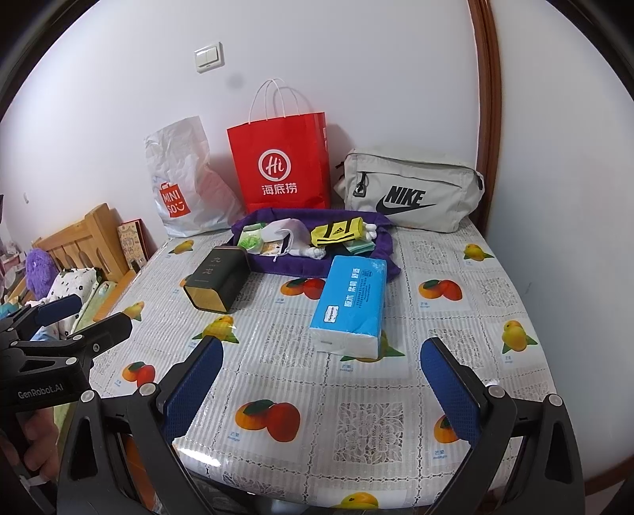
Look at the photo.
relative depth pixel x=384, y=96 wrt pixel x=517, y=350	25.9 cm
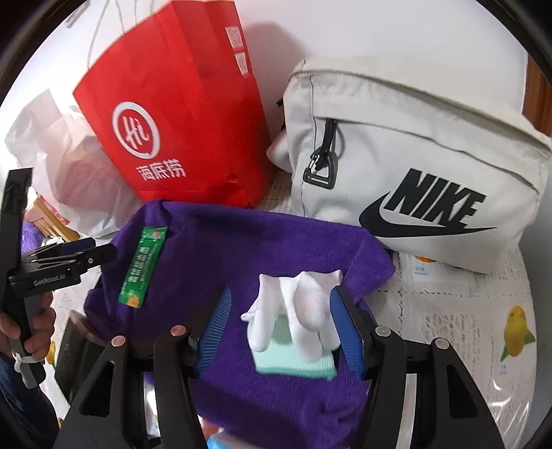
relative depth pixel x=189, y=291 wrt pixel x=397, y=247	3.6 cm
